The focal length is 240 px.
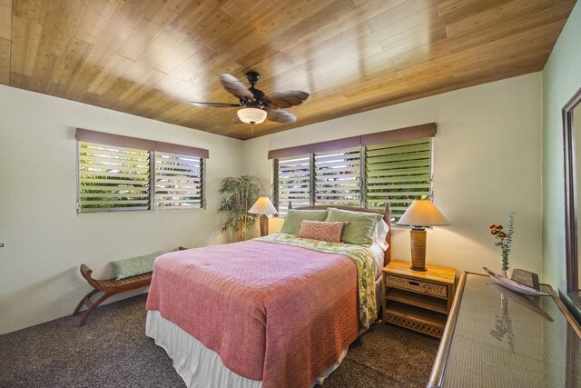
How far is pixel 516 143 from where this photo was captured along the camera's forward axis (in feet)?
7.79

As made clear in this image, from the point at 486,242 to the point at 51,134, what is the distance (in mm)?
4930

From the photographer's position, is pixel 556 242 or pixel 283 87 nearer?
pixel 556 242

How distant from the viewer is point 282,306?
1.45 metres

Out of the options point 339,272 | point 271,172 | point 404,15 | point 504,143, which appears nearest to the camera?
point 404,15

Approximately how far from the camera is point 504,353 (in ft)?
3.26

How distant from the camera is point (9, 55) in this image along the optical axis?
2025mm

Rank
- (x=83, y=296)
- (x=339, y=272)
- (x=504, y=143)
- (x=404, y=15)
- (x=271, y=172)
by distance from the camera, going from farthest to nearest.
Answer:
(x=271, y=172) > (x=83, y=296) > (x=504, y=143) > (x=339, y=272) > (x=404, y=15)

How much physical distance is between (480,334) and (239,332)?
1.23 m

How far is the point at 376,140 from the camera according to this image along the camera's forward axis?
3221 millimetres

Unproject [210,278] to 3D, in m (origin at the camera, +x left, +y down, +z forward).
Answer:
(0.58, 0.60, 1.74)

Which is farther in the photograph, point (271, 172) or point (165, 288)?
point (271, 172)

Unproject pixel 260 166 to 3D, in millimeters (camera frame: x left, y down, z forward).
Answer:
(570, -526, 4703)

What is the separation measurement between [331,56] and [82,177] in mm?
3256

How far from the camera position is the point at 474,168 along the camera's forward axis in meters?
2.59

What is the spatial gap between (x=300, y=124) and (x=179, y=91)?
6.35 feet

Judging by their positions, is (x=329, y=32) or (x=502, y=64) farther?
(x=502, y=64)

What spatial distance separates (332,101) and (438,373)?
2781 millimetres

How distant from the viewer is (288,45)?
189 cm

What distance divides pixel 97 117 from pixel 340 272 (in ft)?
11.5

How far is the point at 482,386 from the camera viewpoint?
2.66ft

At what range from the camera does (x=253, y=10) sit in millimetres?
1547

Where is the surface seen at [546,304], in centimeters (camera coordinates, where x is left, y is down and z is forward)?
(-152, 66, 145)
